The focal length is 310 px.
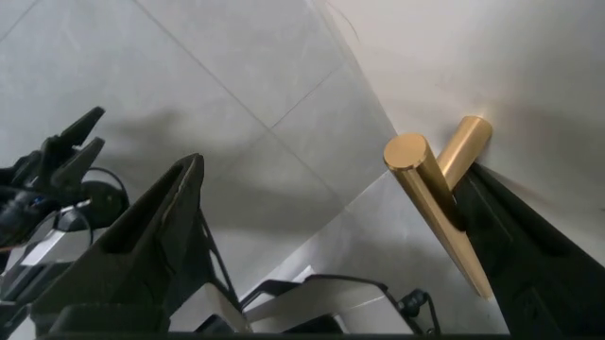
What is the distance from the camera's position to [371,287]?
0.799 metres

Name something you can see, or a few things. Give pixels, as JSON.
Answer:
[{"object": "brass handle", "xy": [435, 202]}]
